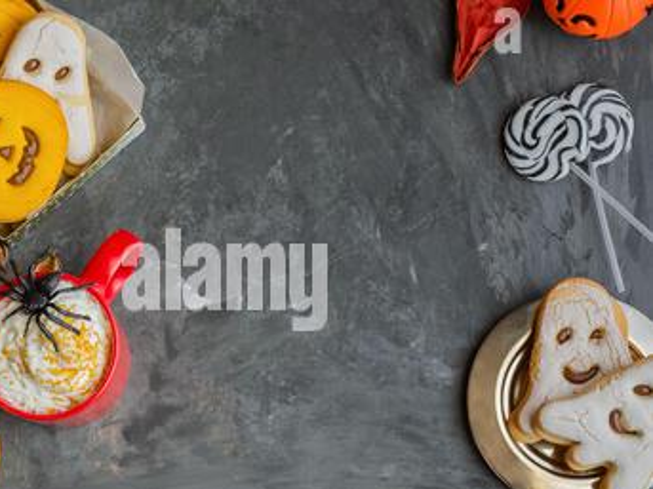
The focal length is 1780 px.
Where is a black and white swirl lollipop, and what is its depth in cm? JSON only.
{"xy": [604, 147], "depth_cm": 110.6}
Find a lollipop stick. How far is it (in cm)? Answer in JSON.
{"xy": [606, 234], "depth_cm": 111.0}
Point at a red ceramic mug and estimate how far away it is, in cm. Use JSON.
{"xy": [118, 360], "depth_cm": 104.4}
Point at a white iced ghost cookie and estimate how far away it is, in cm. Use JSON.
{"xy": [570, 349], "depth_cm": 107.3}
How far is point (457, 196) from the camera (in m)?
1.116
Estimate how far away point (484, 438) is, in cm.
109.4
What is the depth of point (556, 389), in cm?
107.3
